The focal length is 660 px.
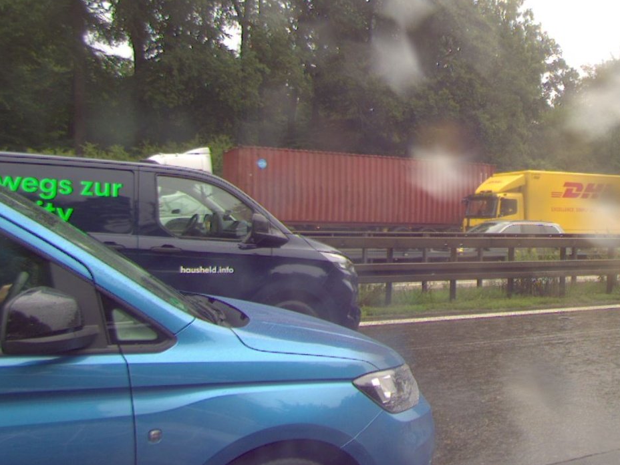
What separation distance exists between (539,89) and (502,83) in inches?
271

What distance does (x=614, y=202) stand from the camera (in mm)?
27805

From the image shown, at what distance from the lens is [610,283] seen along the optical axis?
1347cm

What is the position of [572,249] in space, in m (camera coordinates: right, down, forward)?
(5.99, 0.38, 14.30)

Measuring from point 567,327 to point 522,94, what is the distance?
5837 cm

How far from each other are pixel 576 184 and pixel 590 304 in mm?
17444

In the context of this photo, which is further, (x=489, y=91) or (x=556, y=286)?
(x=489, y=91)

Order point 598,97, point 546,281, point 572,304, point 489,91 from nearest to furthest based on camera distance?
point 572,304 → point 546,281 → point 489,91 → point 598,97

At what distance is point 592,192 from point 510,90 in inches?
1594

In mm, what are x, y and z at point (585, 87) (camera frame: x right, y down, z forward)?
(32012, -16361, 72409)

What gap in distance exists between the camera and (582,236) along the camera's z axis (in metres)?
12.8

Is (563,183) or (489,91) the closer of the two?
(563,183)

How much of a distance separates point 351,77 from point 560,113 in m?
27.8

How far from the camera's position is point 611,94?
224 feet

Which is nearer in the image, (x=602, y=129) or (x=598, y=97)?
(x=602, y=129)

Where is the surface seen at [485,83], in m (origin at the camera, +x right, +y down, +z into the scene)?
(16.61, -13.58, 60.41)

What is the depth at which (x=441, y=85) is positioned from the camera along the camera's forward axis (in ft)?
154

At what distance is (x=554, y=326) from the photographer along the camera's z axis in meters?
12.4

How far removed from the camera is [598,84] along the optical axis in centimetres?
7171

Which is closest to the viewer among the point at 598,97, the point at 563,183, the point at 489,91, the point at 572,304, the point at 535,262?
the point at 572,304

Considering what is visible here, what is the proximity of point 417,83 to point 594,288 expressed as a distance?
3805 centimetres

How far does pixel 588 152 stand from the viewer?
6094 cm

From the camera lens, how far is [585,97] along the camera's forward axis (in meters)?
71.9
